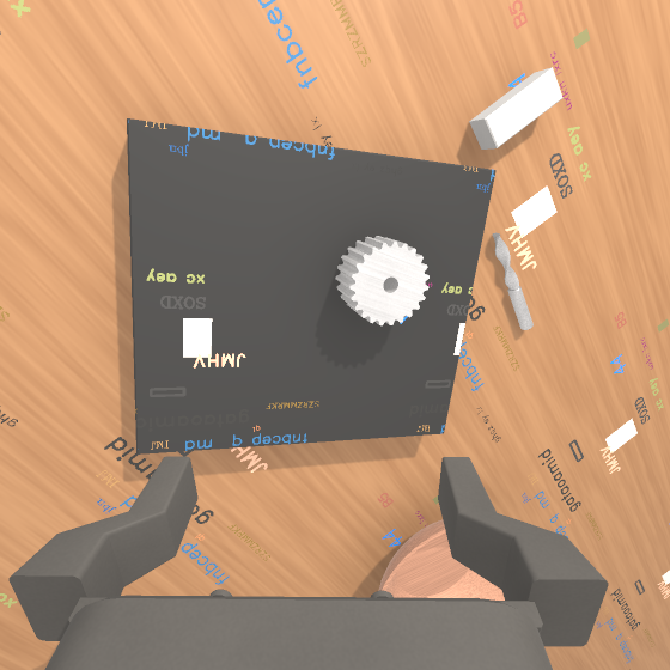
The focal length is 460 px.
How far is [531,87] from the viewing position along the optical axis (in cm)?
23.5

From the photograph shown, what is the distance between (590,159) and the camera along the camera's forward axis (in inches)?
10.89

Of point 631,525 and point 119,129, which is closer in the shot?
point 119,129

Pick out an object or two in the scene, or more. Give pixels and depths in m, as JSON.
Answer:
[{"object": "gear", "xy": [372, 275], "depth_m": 0.212}, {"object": "block", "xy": [516, 109], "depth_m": 0.237}, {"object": "box", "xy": [273, 294], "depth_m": 0.225}]

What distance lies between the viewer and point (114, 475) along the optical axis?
9.93 inches

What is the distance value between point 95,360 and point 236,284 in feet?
0.273

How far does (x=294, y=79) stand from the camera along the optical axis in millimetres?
216

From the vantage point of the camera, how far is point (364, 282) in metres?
0.212

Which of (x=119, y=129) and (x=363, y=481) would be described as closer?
(x=119, y=129)

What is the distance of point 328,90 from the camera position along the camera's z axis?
22.2 centimetres

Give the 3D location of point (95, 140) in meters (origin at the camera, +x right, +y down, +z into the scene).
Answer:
(-0.105, -0.085, 0.201)

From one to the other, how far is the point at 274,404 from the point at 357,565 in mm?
159

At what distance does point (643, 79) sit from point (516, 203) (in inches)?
4.08

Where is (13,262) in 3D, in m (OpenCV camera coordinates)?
(-0.145, -0.033, 0.206)

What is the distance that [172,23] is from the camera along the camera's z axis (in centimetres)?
19.5

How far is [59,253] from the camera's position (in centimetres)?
21.0

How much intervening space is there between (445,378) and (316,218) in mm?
122

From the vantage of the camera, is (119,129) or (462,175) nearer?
(119,129)
